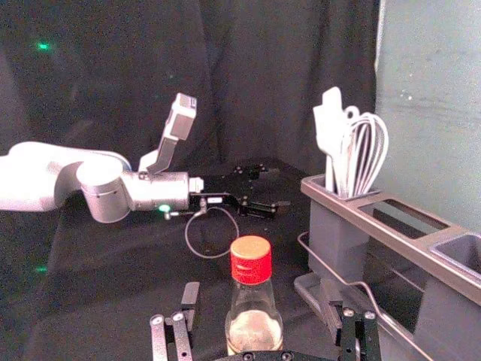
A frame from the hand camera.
Estimate the distance from the camera to the red cap.
Options: 49 centimetres | 31 centimetres | 76 centimetres | 20 centimetres
20 centimetres
To pick up the red cap, how wide is it across? No need to be exact.
3 centimetres
How far does the camera sit from the bottle?
Options: 40 centimetres | 10 centimetres | 5 centimetres | 21 centimetres
21 centimetres
